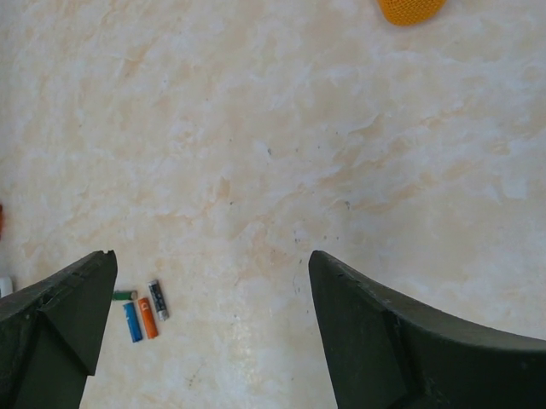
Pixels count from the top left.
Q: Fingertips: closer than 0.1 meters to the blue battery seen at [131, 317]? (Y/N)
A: N.
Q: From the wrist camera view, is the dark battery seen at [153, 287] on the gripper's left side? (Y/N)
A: Y.
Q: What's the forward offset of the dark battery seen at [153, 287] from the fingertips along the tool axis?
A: Moving straight along its axis, the tool tip reaches the level of the dark battery seen at [153, 287] after 0.107 meters.
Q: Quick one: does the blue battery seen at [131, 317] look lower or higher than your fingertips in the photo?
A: The blue battery seen at [131, 317] is lower in the photo.
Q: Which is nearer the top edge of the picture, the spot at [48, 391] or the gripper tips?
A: The gripper tips are closer to the top edge than the spot at [48, 391].
